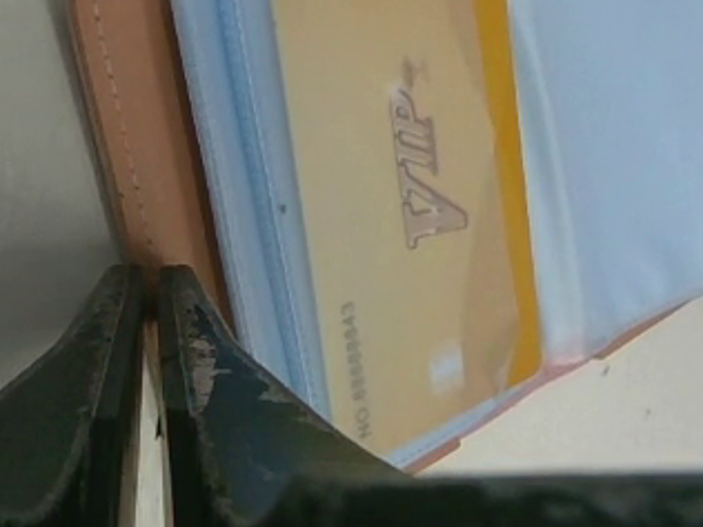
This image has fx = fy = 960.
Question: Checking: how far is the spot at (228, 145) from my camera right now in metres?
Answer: 0.139 m

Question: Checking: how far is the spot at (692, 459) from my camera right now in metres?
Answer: 0.259 m

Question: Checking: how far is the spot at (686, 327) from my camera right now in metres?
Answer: 0.251 m

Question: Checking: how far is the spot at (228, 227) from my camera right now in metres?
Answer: 0.141 m

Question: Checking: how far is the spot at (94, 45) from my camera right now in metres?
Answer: 0.128 m

